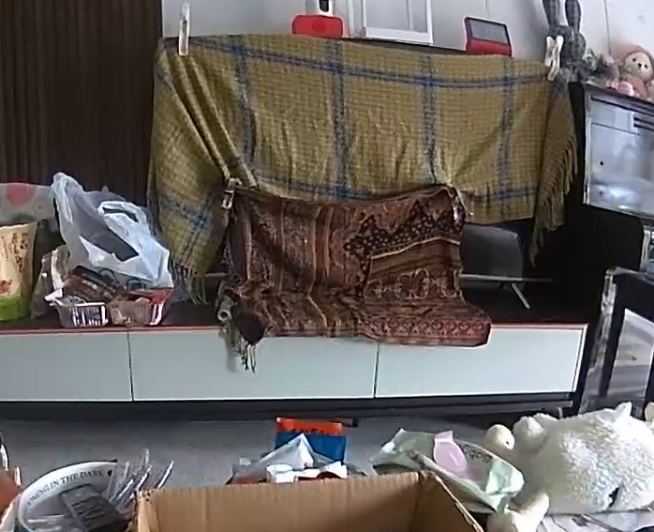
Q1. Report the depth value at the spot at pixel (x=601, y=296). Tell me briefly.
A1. It's 1.60m away.

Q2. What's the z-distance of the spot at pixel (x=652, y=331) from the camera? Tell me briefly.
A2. It's roughly 2.10m from the lens.

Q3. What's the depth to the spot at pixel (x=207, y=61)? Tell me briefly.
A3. 1.53m, roughly.

